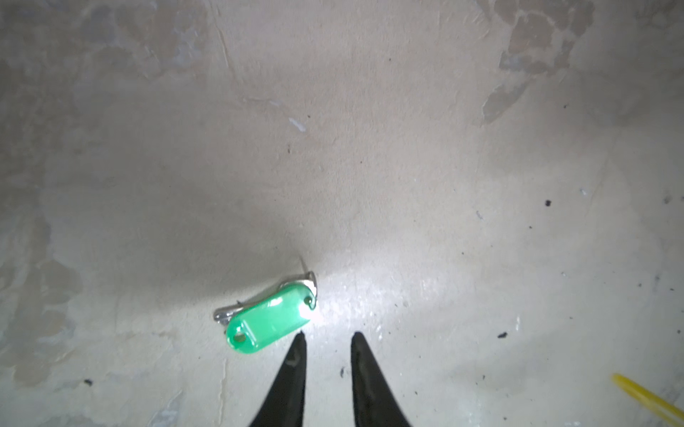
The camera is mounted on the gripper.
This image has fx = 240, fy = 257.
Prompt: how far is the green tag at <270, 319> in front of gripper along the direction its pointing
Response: Approx. 2.6 centimeters.

